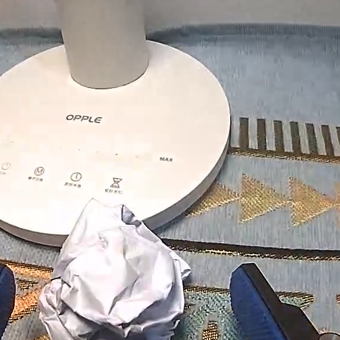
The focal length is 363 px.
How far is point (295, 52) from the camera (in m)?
0.238
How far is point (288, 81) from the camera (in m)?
0.227
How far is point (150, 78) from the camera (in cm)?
21.7
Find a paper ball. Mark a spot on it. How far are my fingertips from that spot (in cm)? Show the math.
Where the fingertips would meet: pixel (121, 271), depth ≈ 12.9 cm
Paper ball: pixel (115, 278), depth ≈ 10.4 cm
Forward = object depth - fingertip depth = 10.4 - 12.9 = -2.5 cm
Right of the fingertips ≈ -0.2 cm
Down from the fingertips ≈ -0.5 cm
Distance = √(forward² + right² + down²) = √((-2.5)² + (-0.2)² + (-0.5)²) = 2.6 cm
